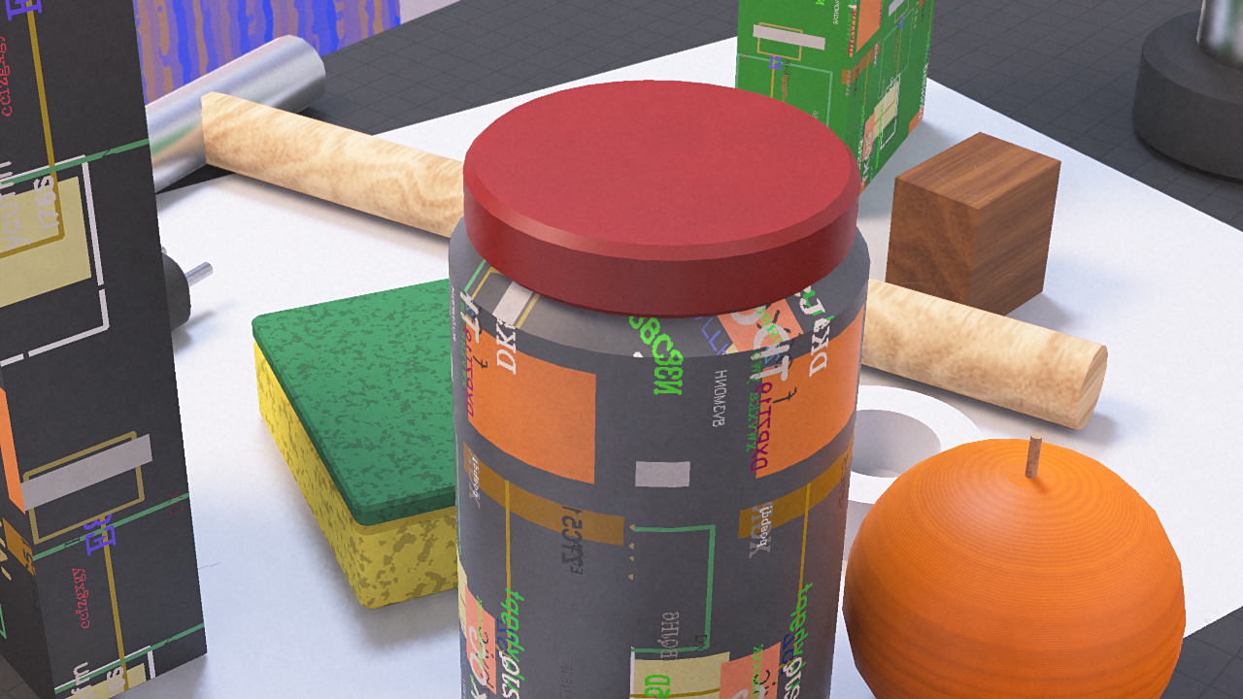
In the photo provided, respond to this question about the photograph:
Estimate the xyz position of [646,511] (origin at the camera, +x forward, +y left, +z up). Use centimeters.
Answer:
(37.9, -0.5, -3.0)

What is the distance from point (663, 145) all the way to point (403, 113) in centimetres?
36.7

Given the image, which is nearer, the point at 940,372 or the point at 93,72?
the point at 93,72

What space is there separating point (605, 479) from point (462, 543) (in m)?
0.054

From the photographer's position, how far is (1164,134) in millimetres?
714

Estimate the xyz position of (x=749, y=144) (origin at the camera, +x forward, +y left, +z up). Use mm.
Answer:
(391, -25, 40)

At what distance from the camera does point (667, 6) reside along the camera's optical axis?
838mm

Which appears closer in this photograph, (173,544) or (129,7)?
(129,7)

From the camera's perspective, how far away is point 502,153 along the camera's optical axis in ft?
1.266

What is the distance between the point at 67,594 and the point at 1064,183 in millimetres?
394

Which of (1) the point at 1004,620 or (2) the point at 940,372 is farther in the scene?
(2) the point at 940,372

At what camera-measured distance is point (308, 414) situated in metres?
0.511

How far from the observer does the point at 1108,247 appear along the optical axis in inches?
26.12

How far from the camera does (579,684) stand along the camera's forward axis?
0.404 metres

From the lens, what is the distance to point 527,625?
404mm

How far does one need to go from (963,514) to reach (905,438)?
0.121 meters

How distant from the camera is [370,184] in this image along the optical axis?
0.655m
